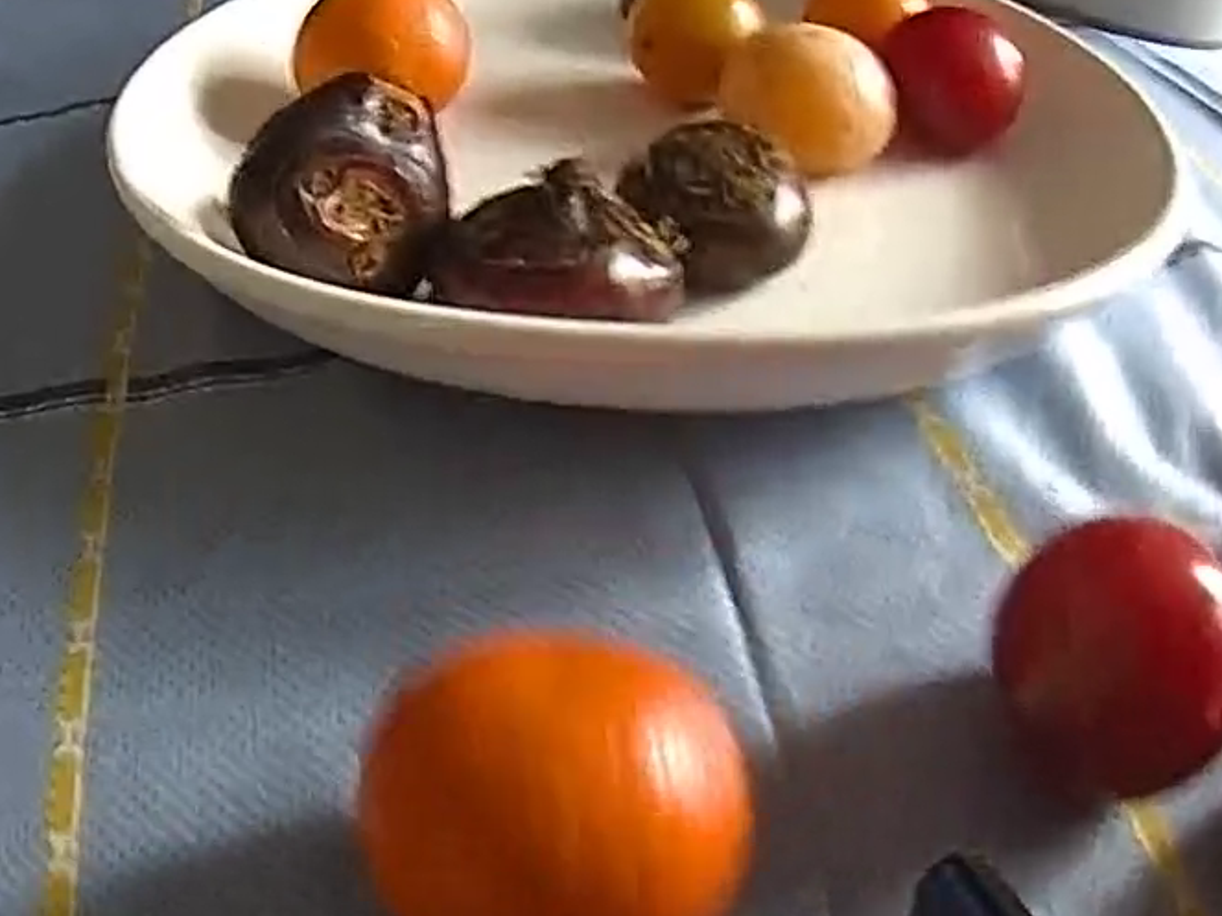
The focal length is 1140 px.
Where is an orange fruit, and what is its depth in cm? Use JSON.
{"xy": [557, 815], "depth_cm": 11.2}
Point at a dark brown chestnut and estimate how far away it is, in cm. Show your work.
Pixel: (343, 183)
Edge pixels: (253, 140), (444, 223)
Size in the image = sqrt((444 - 253)^2 + (223 - 140)^2) = 208 px
Real size ≈ 4.0 cm
Distance = focal length * real size / size in the image = 1140 * 4.0 / 208 = 21.9 cm
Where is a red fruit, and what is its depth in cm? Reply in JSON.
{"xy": [1121, 640], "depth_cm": 13.1}
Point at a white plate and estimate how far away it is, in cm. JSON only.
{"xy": [926, 266], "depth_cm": 22.8}
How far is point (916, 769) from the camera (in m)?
0.152
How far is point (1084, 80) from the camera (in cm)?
24.8
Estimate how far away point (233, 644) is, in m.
0.179
